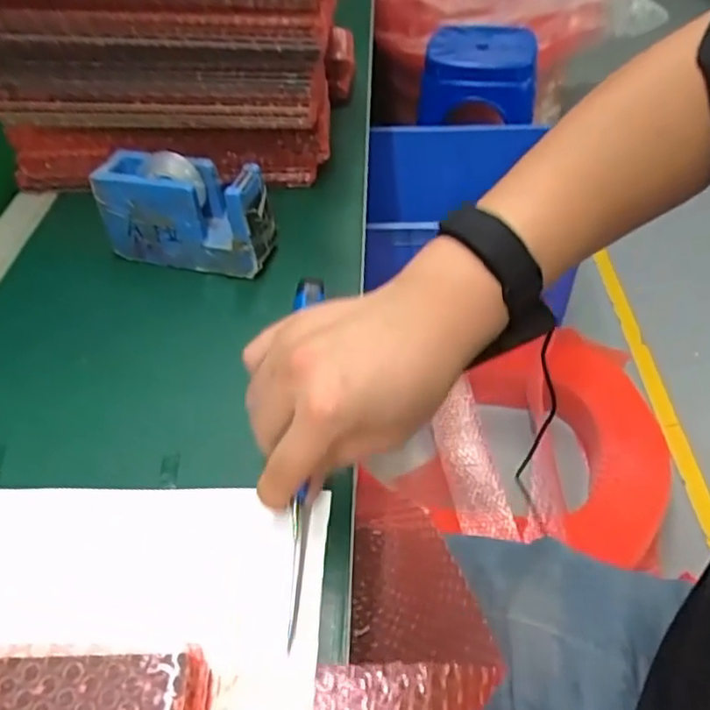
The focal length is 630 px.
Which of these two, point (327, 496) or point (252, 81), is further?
point (252, 81)

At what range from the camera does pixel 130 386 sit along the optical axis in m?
0.43

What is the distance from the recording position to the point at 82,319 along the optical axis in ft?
1.63

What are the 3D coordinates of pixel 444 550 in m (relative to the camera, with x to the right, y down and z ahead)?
(0.065, 0.141, 0.452)

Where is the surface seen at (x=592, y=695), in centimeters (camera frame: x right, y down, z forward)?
(14.8, 21.2, 39.0)

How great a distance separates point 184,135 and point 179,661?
449 mm

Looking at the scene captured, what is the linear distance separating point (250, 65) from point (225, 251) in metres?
0.16

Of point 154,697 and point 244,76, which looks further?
point 244,76

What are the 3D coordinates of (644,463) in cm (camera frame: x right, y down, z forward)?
(55.6, 20.8, 120.1)

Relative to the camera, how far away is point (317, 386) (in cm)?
29.4

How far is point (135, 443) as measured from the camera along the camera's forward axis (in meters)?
0.40

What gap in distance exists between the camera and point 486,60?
149.6cm

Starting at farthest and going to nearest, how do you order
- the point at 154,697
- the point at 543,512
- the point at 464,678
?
the point at 543,512 → the point at 464,678 → the point at 154,697

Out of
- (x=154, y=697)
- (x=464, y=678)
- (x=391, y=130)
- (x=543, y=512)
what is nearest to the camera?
(x=154, y=697)

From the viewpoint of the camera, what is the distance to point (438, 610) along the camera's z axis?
416 millimetres

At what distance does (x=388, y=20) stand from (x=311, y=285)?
1.57 metres

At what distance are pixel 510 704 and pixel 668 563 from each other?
2.639ft

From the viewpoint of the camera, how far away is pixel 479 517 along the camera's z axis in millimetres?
1032

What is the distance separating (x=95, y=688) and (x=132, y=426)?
0.17m

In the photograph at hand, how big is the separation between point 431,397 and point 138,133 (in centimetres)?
41.1

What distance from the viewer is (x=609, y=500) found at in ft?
3.49

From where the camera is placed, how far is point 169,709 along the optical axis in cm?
26.9

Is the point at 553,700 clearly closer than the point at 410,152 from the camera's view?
Yes
